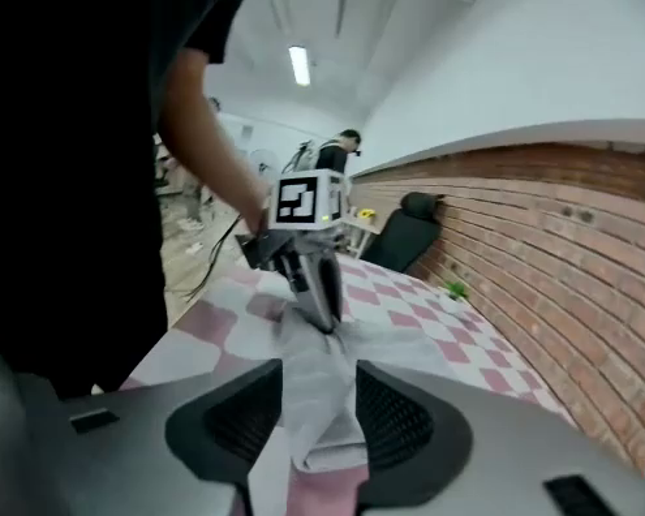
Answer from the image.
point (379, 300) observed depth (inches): 17.4
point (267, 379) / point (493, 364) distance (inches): 20.0
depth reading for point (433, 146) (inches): 40.7
